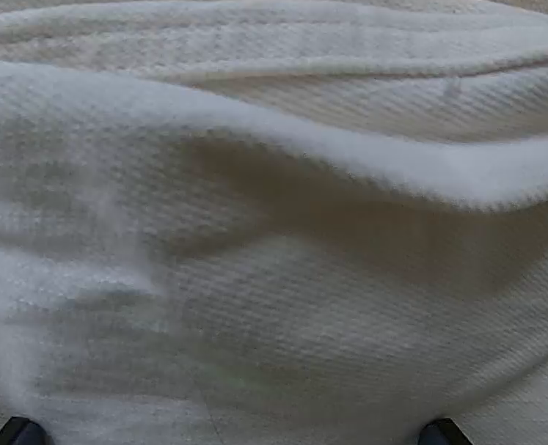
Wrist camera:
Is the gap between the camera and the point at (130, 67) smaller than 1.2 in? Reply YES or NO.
NO

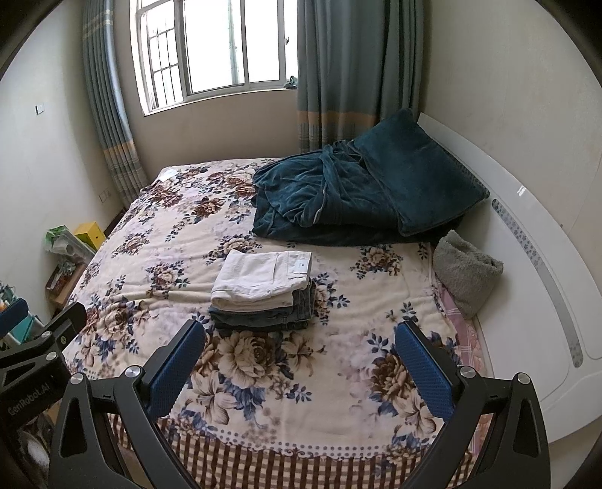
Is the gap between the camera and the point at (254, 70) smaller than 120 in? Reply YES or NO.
YES

